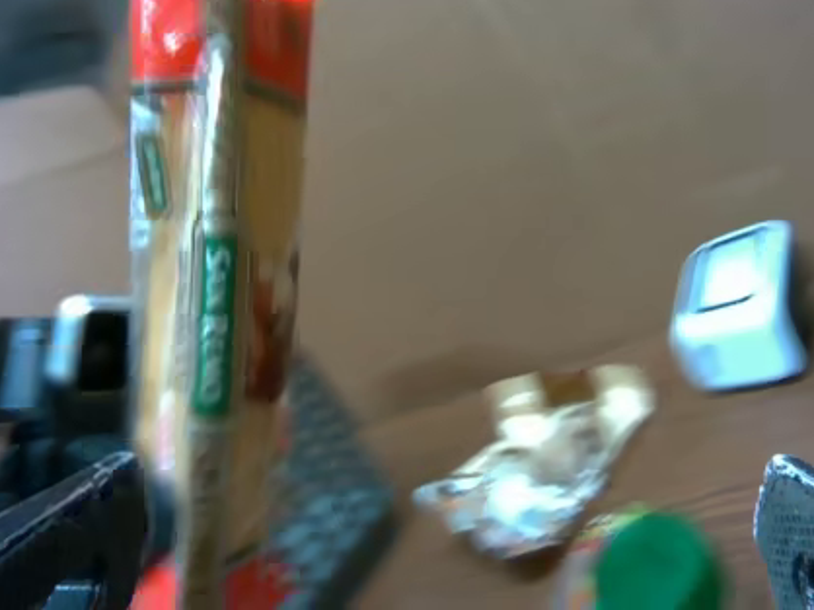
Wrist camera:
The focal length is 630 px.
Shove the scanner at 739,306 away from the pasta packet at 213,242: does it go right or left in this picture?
right
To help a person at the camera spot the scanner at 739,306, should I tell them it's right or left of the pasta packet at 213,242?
right
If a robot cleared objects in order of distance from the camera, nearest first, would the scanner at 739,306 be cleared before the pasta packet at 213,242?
no
